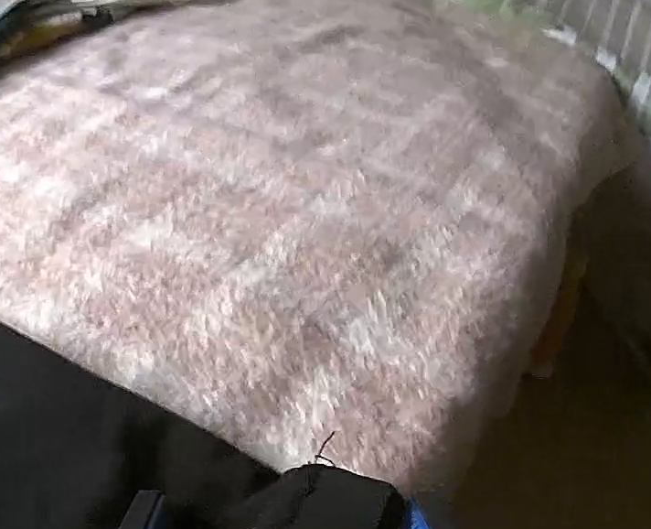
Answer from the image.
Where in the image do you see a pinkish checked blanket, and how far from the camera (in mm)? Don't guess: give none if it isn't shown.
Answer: (253, 189), 202 mm
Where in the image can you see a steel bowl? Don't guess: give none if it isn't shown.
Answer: none
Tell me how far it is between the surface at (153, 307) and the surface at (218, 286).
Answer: 20 mm
